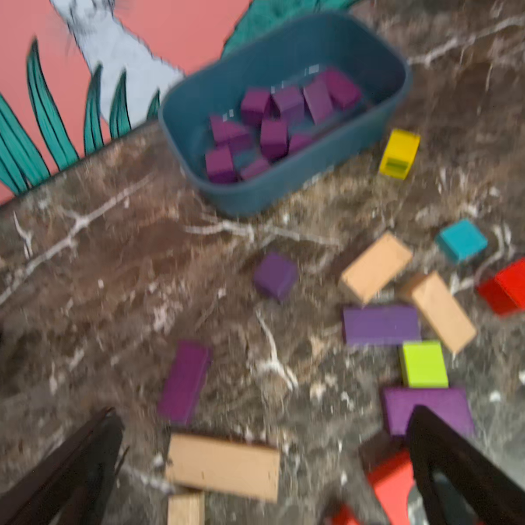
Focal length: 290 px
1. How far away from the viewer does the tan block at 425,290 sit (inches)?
The camera is 9.7 inches from the tan block at 425,290.
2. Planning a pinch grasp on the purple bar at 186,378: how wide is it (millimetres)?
31 millimetres
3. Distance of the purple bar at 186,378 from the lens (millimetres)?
Maybe 254 millimetres.
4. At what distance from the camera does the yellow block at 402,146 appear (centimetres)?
Depth: 29.8 centimetres.
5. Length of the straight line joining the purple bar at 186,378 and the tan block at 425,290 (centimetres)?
21.4 centimetres or so.
